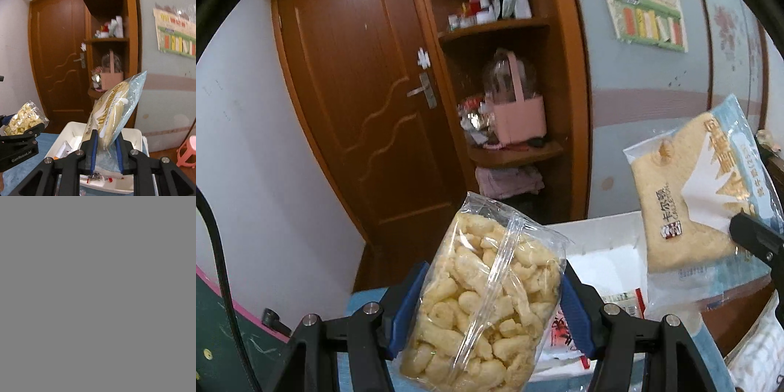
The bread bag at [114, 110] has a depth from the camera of 4.4 in.
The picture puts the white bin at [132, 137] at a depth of 15.3 in.
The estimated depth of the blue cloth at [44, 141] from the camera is 17.6 in.
